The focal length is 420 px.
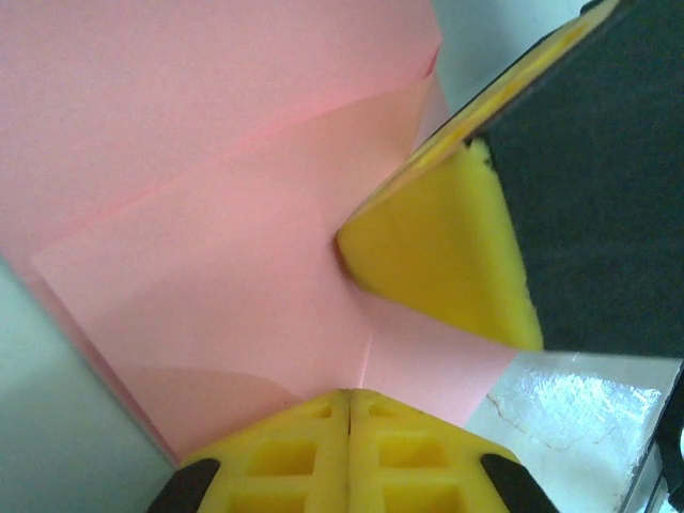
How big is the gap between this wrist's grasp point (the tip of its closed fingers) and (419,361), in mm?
26

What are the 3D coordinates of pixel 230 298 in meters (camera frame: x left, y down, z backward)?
(0.021, 0.008, -0.078)

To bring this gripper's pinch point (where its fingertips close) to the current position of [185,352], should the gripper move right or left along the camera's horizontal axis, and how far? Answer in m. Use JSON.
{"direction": "left", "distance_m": 0.029}

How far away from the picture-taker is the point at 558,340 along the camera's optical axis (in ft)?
0.209

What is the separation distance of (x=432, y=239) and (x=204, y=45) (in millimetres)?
51

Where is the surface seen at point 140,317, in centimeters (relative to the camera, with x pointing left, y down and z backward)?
(3.3, 1.0, -6.9)

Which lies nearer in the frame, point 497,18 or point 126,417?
point 126,417

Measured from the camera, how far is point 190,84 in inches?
2.81

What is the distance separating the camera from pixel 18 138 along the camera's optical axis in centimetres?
5.8

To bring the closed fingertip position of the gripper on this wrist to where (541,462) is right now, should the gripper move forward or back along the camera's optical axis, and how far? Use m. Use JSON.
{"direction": "forward", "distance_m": 0.059}

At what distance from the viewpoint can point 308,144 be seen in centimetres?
8.6

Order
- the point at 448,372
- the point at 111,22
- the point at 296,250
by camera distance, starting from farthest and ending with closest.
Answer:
the point at 448,372 > the point at 296,250 > the point at 111,22

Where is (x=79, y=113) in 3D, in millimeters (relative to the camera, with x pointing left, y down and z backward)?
(39, -21, -62)

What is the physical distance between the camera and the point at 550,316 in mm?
63

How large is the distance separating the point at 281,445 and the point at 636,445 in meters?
0.219

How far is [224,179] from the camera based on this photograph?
0.249 feet

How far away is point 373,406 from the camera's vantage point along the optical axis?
8.2cm

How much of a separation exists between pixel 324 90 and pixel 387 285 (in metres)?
0.043

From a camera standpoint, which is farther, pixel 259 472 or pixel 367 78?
pixel 367 78

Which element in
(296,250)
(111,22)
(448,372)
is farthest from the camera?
(448,372)

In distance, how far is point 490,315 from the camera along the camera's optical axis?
2.61 inches

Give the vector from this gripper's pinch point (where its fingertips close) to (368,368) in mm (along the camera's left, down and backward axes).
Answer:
(-4, -8, -6)

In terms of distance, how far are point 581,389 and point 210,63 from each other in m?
0.177

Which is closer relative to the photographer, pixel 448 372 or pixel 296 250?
pixel 296 250

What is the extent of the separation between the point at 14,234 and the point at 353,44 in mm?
73

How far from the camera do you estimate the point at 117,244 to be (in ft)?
0.218
